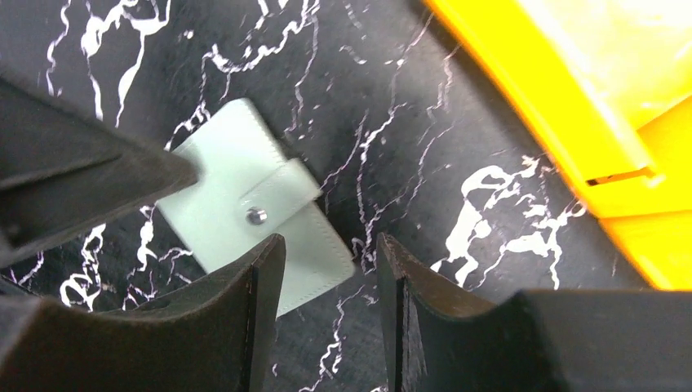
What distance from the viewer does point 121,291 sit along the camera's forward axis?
0.757 ft

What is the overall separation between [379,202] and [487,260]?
0.203 feet

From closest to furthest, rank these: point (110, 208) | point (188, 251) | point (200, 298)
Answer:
point (200, 298) < point (110, 208) < point (188, 251)

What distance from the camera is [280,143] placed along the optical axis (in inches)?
7.15

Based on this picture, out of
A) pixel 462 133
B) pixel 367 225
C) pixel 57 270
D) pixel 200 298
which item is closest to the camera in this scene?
pixel 200 298

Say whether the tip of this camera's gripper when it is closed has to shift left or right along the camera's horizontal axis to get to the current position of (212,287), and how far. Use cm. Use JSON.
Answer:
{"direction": "left", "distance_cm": 2.5}

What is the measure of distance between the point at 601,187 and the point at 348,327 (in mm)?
142

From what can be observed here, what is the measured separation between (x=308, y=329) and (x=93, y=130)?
148mm

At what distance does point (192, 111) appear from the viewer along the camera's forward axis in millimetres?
187

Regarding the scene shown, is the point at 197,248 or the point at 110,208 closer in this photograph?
the point at 110,208

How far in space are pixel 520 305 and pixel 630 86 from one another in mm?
157

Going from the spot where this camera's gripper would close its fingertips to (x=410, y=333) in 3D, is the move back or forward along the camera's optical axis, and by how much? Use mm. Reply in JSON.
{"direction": "back", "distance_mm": 72}

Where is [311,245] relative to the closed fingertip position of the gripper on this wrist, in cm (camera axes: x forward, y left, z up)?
(3.9, 1.1, -0.7)

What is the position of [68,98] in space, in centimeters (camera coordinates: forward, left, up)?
(19.9, 15.9, 5.8)

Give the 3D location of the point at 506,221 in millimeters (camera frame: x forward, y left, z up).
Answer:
(170, -77, -11)

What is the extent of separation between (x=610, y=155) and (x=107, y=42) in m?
0.236

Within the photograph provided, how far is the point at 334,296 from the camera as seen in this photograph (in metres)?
0.200

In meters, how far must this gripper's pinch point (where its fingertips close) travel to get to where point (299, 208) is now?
0.037

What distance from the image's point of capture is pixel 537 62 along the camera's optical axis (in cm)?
11.5

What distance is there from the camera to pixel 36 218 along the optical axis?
122 mm

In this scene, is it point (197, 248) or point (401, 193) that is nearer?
point (401, 193)

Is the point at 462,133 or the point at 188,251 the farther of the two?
the point at 188,251

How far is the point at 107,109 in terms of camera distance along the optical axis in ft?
0.643

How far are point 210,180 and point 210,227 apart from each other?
0.026 meters

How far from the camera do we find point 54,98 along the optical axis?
0.127 meters

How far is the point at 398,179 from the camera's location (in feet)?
0.575

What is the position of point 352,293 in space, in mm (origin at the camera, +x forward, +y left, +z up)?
(197, -3, -52)
